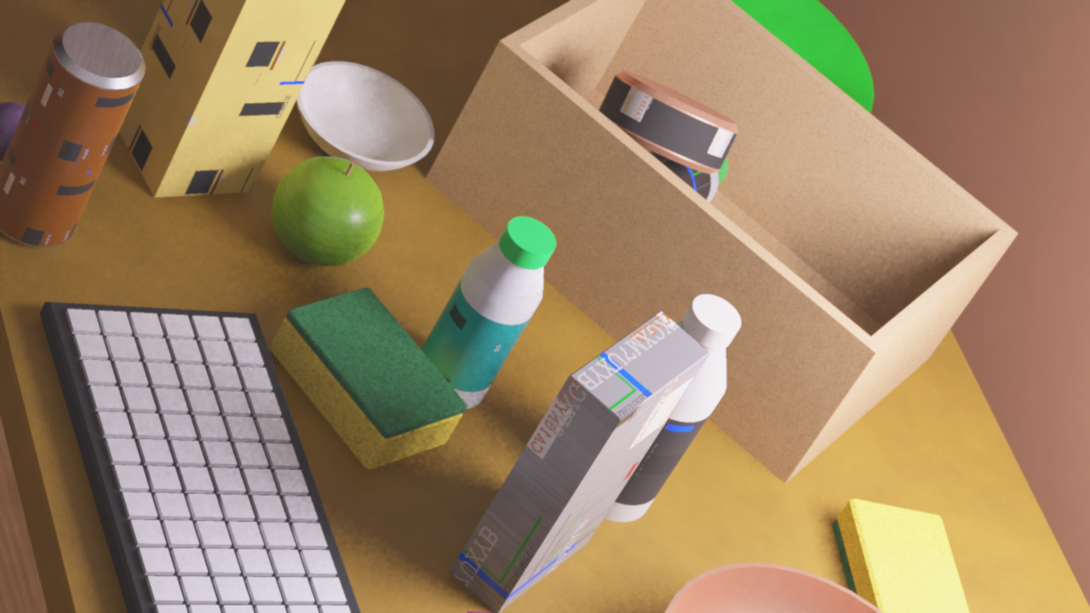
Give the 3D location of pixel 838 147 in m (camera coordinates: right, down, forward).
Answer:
(0.191, -0.103, 2.058)

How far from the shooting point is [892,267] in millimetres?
2071

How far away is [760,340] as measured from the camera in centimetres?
191.1

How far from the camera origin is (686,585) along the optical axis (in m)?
1.755

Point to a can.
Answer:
(66, 132)

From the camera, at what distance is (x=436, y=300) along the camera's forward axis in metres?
1.926

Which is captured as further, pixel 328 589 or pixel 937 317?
pixel 937 317

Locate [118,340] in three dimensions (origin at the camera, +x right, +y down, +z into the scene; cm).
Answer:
(-23.8, 1.9, 176.2)

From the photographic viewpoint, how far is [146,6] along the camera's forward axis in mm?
2011

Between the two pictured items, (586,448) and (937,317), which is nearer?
(586,448)

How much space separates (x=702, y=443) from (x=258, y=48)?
1.207 feet

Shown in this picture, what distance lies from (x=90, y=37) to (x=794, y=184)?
542mm

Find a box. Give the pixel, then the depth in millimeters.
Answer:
[578, 461], 1683 millimeters

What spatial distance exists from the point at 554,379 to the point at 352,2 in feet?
1.104

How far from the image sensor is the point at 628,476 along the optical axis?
1785 millimetres

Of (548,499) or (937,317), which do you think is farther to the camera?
(937,317)

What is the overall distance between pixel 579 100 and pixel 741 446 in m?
0.235

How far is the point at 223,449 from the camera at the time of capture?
5.694 ft

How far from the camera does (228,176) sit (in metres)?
1.902
